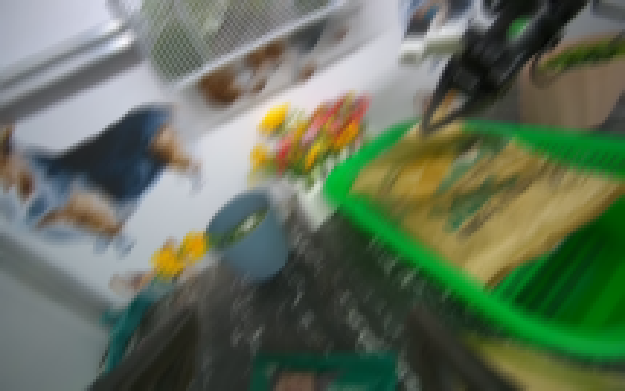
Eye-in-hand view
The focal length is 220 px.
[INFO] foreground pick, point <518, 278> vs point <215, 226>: point <518, 278>
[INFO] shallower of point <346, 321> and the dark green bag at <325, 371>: the dark green bag at <325, 371>
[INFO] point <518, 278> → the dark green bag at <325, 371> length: 11 inches
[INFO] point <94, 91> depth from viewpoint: 14 inches
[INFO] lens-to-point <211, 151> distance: 18 inches
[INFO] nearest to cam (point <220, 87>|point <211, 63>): point <211, 63>
